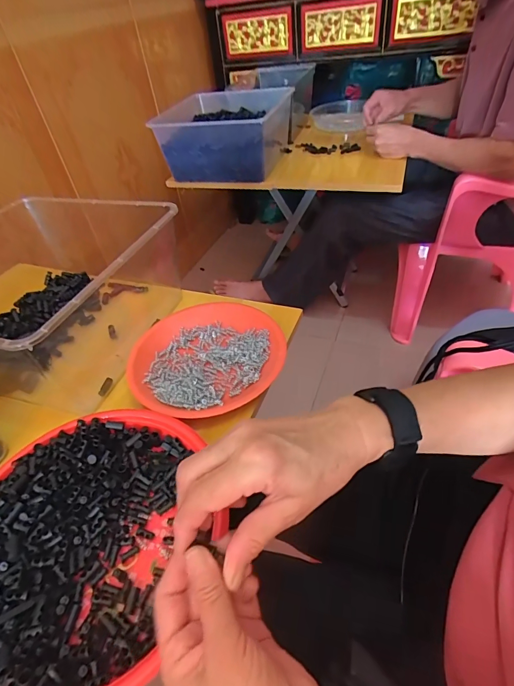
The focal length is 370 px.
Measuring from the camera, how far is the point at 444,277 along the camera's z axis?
1.390m

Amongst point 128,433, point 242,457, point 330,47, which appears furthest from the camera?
point 330,47

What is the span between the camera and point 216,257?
6.276 ft

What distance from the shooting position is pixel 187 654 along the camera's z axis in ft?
0.713

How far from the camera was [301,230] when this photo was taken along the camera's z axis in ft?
3.979

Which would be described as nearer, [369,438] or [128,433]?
[369,438]

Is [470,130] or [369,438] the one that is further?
[470,130]

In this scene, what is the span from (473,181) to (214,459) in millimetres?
852

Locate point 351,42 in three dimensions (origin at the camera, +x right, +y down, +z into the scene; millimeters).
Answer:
(307, -976, 1207)

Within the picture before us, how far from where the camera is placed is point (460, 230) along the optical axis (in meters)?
0.920

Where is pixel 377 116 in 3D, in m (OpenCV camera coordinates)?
(0.324, -0.609, 1.002)

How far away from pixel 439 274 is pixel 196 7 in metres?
1.204

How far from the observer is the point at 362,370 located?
1.134 meters

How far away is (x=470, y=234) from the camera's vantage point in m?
0.934

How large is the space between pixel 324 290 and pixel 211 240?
2.472ft

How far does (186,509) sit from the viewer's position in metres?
0.229

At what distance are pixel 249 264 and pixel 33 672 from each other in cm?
191.4

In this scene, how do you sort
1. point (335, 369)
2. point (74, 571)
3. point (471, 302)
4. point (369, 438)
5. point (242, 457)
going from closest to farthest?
point (242, 457) → point (369, 438) → point (74, 571) → point (335, 369) → point (471, 302)

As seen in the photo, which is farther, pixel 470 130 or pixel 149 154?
pixel 149 154

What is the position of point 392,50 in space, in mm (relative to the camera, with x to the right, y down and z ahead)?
(481, -1034, 1317)

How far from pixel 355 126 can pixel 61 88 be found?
31.53 inches

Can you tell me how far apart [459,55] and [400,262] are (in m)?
0.769

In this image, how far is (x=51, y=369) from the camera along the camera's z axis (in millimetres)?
513
